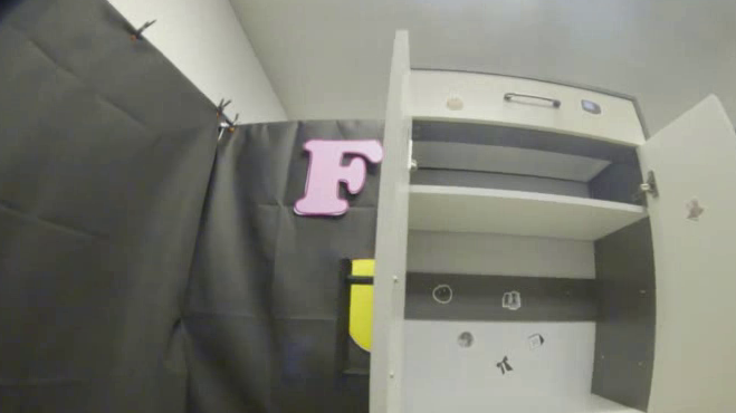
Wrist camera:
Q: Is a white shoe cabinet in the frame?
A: yes
